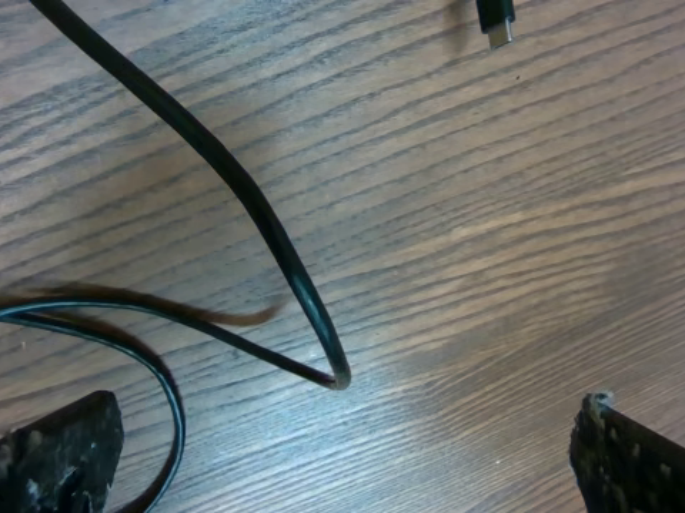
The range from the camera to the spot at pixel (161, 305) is 18.8 cm.
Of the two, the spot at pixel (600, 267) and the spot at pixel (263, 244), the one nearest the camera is the spot at pixel (263, 244).
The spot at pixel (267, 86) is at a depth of 17.5 cm.
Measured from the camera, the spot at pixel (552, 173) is 21.5 cm away.
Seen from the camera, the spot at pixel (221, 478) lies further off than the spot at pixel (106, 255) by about 3.9 cm.
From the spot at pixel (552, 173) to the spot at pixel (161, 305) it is 18.4 cm.
